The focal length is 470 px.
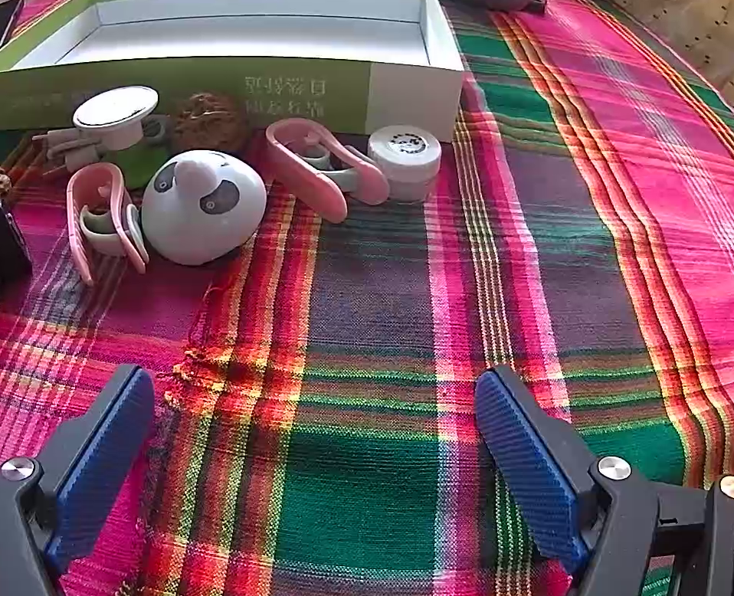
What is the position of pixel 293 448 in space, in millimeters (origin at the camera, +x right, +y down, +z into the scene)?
(-17, 37, 111)

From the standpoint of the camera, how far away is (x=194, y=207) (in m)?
0.135

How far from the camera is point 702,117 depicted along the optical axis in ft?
0.840

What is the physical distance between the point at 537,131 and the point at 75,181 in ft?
0.670

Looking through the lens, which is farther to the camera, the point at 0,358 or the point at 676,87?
the point at 676,87

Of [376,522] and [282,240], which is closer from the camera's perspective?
[376,522]

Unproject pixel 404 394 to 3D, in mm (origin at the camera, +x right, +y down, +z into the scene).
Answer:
(10, 26, 124)

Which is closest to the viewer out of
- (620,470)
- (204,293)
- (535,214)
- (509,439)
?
(620,470)

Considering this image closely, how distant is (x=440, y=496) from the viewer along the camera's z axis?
0.108 metres

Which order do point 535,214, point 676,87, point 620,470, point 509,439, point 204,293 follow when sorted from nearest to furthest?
point 620,470 → point 509,439 → point 204,293 → point 535,214 → point 676,87

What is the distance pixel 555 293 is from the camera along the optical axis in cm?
15.0

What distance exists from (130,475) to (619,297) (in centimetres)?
16.1

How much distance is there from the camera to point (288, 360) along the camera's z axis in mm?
128

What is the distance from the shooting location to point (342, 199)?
0.149 metres

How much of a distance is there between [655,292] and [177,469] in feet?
0.548

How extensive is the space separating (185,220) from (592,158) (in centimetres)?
18.3

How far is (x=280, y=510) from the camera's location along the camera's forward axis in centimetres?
10.2

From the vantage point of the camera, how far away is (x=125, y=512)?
9.6 cm

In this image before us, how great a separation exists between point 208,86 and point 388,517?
173 millimetres

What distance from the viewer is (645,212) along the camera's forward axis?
7.09 inches

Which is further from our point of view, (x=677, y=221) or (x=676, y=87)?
(x=676, y=87)

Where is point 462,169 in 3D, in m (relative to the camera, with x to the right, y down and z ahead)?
(0.040, -0.051, 0.185)

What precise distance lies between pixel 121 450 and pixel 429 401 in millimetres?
77
